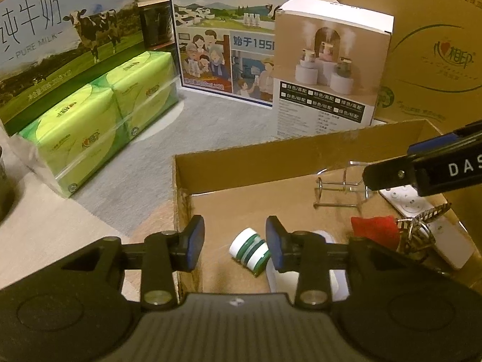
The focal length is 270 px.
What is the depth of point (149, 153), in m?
0.353
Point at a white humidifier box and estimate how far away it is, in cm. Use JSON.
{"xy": [329, 62], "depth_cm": 26.2}
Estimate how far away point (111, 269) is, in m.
0.073
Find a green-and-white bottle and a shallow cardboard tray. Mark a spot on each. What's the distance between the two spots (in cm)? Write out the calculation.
Green-and-white bottle: pixel (249, 250), depth ≈ 21.6 cm
Shallow cardboard tray: pixel (279, 153), depth ≈ 27.7 cm
Gap across the image ≈ 8.9 cm
Depth gap = 27.7 - 21.6 = 6.1 cm
Distance = sqrt(gap across the image^2 + depth gap^2) = sqrt(8.9^2 + 6.1^2) = 10.8 cm
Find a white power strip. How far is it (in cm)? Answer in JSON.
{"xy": [432, 227], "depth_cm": 22.1}
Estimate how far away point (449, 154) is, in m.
0.106
